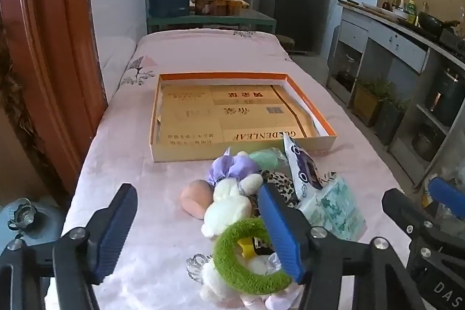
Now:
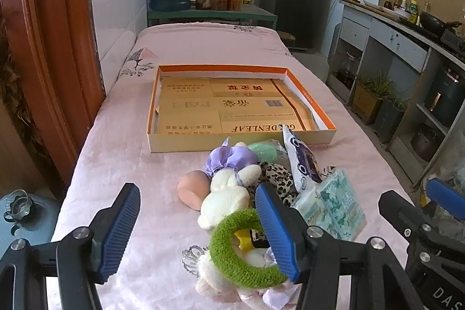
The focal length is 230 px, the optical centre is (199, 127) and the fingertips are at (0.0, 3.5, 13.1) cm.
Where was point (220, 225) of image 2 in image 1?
[223, 234]
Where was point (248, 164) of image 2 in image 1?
[249, 174]
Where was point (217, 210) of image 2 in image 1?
[220, 219]
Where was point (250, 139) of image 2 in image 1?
[251, 148]
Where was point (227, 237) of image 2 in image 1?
[230, 245]
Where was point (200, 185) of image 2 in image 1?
[203, 194]
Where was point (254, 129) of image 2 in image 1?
[255, 136]
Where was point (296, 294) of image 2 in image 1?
[297, 298]
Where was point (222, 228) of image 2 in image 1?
[225, 237]
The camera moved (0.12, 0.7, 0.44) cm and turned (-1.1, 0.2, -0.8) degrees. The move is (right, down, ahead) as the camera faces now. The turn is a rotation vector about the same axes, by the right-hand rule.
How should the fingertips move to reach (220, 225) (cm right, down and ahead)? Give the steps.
Match in image 1: (223, 234)
Lens distortion: small
With the camera's turn undone = (223, 234) rotated by (1.1, -0.2, 0.8) degrees = (221, 229)
Disparity in y = 229 − 225 = 4 px, too small to triangulate
Depth ≈ 17.4 cm
Right of the camera ≈ 1.7 cm
Down from the camera ≈ 8.0 cm
Offset = (right, down, depth) − fingertips = (1.7, 8.0, 17.4) − (0.0, 3.5, 13.1) = (1.7, 4.5, 4.3) cm
Between the fingers? no
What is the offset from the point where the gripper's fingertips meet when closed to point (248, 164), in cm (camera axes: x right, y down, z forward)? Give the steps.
Match in image 1: (249, 174)
Lens distortion: small
With the camera's turn undone = (249, 174) rotated by (1.1, -0.2, 0.8) degrees = (247, 170)
Disparity in y = 170 − 164 = 6 px, too small to triangulate
Depth ≈ 23.8 cm
Right of the camera ≈ 5.2 cm
Down from the camera ≈ 4.0 cm
Offset = (right, down, depth) − fingertips = (5.2, 4.0, 23.8) − (0.0, 3.5, 13.1) = (5.2, 0.5, 10.7) cm
Between the fingers? no
